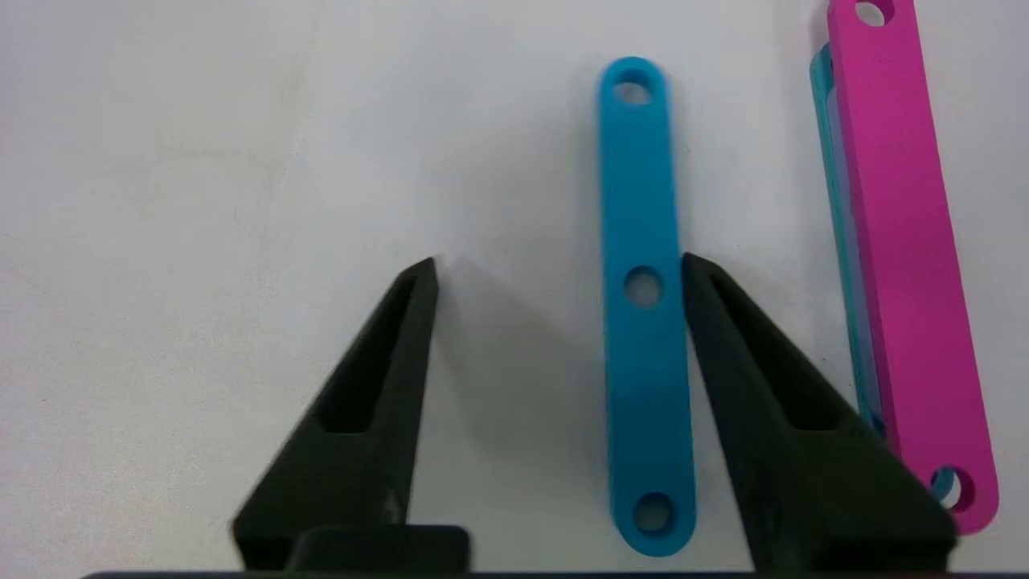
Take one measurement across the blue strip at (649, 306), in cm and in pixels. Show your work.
True span ≈ 1.8 cm
Endpoints: (604, 309), (683, 305)
Span in the image = √((683 − 604)² + (309 − 305)²) = 79 px
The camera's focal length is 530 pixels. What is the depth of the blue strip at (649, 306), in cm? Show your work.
Distance from the camera = focal length × true span ÷ span in the image = 530 × 1.8 ÷ 79 = 12.1 cm
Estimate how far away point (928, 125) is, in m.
0.122
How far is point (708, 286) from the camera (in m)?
0.117
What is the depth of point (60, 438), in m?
0.124
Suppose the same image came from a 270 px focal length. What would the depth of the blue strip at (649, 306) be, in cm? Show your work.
Distance from the camera = focal length × true span ÷ span in the image = 270 × 1.8 ÷ 79 = 6.2 cm
